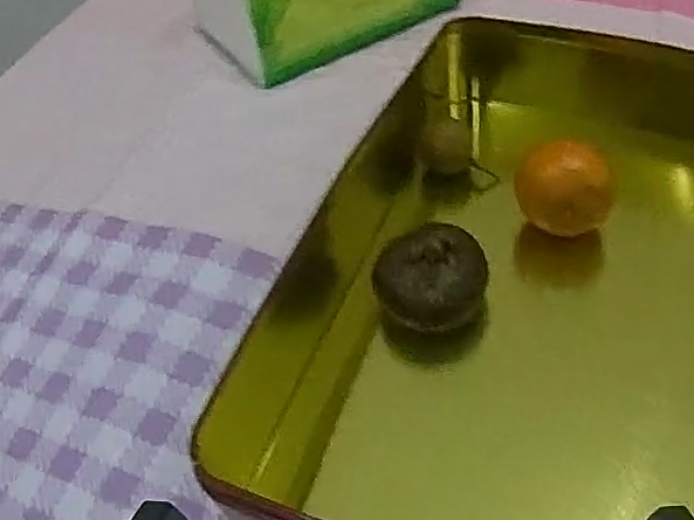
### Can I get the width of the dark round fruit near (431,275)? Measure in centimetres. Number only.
3.9

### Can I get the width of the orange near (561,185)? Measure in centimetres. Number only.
3.7

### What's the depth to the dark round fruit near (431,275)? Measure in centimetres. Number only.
24.4

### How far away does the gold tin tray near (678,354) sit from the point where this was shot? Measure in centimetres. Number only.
24.4

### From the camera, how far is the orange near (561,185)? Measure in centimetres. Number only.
25.7

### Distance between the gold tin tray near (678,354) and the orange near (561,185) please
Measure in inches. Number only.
2.9

